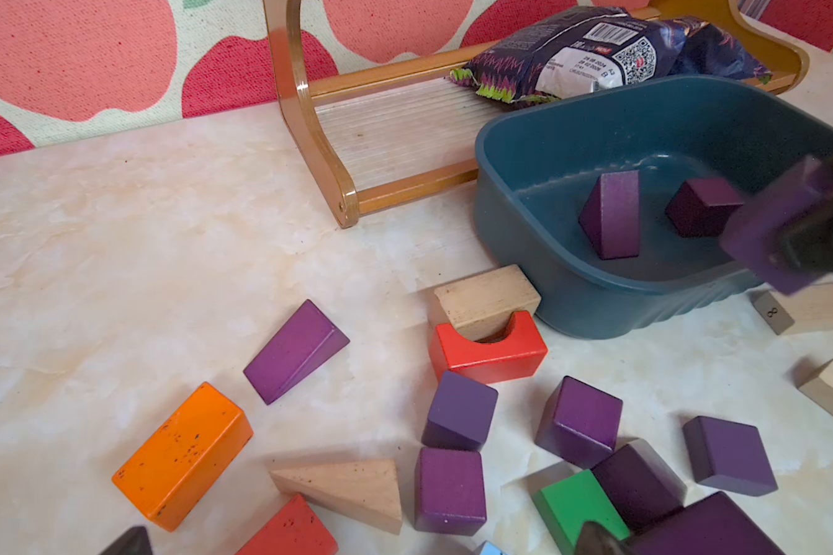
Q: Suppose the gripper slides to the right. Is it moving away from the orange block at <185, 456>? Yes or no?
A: Yes
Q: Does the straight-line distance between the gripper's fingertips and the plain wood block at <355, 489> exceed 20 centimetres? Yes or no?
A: No
